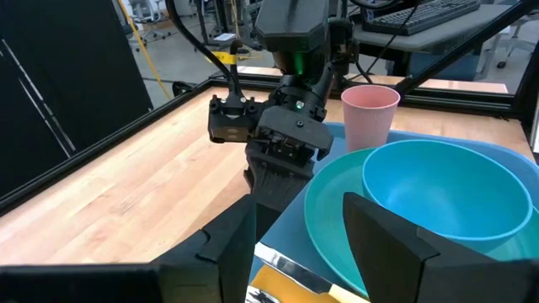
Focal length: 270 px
which way sideways does the blue bowl at [431, 180] need to go in the picture to line up with the gripper?
Left
Is the blue bowl at [431, 180] found to the left or right of the turquoise plate at [338, 180] in this wrist-cam image?
Right
Does a forward move of 9 cm take the gripper's fingertips past the blue bowl at [431, 180]?
No
